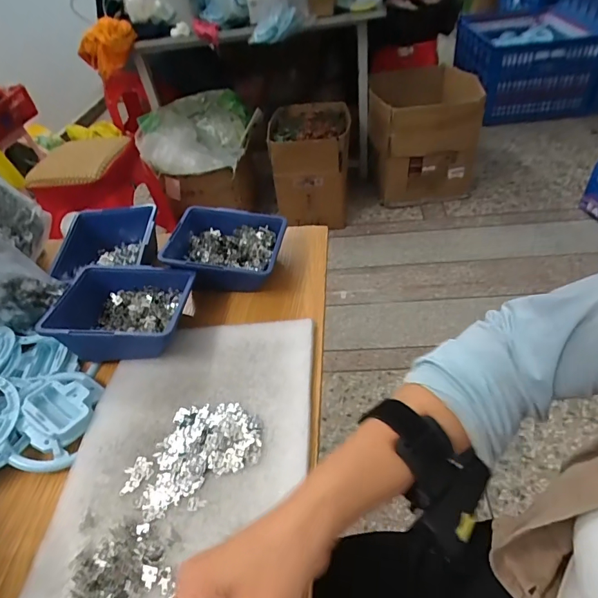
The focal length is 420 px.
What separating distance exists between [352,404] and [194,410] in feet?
2.785

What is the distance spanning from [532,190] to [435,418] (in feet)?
6.002

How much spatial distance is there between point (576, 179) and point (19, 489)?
214.8 centimetres

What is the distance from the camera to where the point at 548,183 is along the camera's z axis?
6.011ft

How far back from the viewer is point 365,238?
5.609ft

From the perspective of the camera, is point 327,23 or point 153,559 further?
point 327,23

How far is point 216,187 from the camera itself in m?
1.513

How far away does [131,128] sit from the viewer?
219.4 cm

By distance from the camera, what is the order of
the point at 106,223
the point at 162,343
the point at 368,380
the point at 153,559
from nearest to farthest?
the point at 153,559 < the point at 162,343 < the point at 106,223 < the point at 368,380

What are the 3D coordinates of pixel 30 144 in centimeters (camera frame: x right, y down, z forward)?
(-120.8, -69.5, 190.8)

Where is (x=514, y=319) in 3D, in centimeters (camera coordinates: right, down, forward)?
(15.8, 1.5, 31.1)

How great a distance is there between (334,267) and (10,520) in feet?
4.437

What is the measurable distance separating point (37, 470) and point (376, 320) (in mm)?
1144

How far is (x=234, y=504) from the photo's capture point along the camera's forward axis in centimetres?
34.5

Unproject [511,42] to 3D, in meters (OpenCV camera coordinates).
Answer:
(1.117, -1.348, 2.230)

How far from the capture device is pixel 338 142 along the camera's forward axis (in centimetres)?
150.8

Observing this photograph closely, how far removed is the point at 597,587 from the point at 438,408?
11.9 centimetres

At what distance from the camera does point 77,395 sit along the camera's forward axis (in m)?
0.418

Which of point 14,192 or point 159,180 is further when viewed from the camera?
point 159,180

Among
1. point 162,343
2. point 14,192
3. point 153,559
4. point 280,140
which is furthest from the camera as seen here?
point 280,140

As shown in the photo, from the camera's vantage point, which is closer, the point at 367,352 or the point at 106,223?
the point at 106,223

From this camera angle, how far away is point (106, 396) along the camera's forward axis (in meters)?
0.430

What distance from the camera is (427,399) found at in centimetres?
29.7
